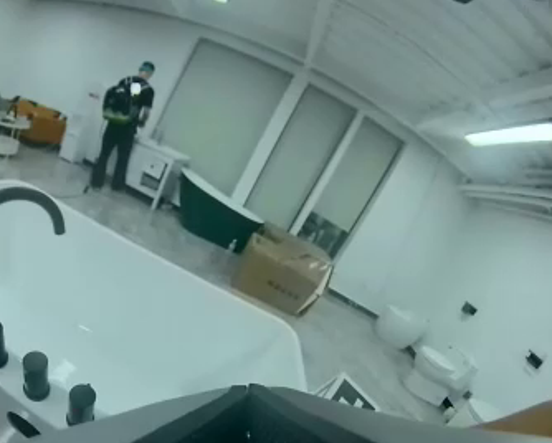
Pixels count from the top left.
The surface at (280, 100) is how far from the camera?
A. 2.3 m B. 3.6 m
B

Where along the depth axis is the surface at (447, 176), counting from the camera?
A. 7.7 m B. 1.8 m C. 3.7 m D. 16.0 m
C

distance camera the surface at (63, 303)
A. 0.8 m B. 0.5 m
A

